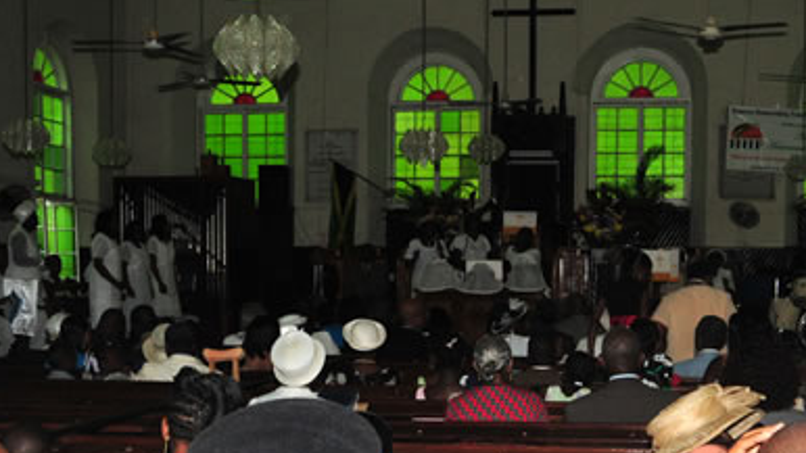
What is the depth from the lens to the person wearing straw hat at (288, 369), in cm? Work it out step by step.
Edges: (288, 326), (288, 399)
Real size parallel to the image plane ≈ 24.7 cm
Size in pixels = 399 - 326 = 73 px
Focal length ≈ 1300 px
Depth = focal length * real size / size in pixels = 1300 * 24.7 / 73 = 439.9 cm
